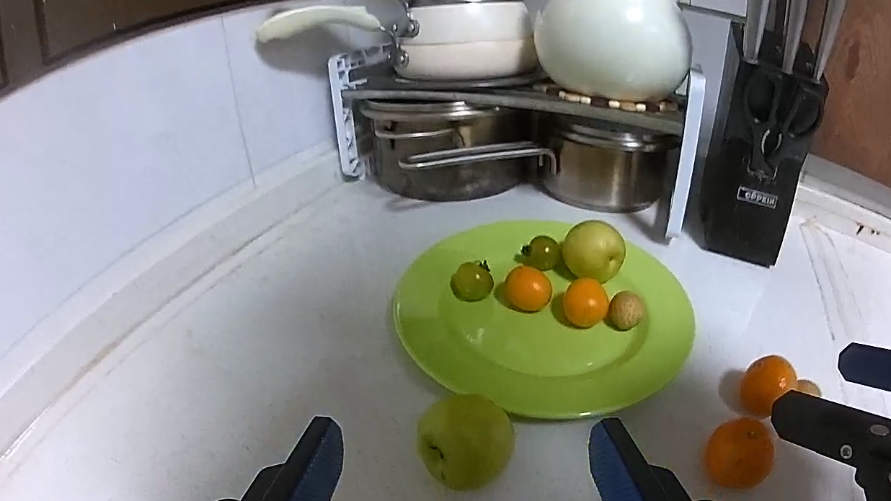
Question: camera to the loose green apple at (466, 441) distance pls
Answer: Approx. 20.1 cm.

Question: Does the small tan fruit at (626, 309) or the pot rack at (507, 96) sit farther from the camera?
Answer: The pot rack.

Question: Measure the small tan fruit at (626, 309) to the pot rack at (507, 96), straight line.
Answer: Approx. 23.4 cm.

Question: Would the loose green apple at (466, 441) go between two walls 9 cm apart? True or false?
Answer: True.

Question: please estimate depth for the black knife block at (745, 227)
Answer: Approx. 36.9 cm.

Question: In three-dimensional space, how far apart are the loose green apple at (466, 441) and the green plate at (659, 355)?
Answer: Approx. 15.1 cm.

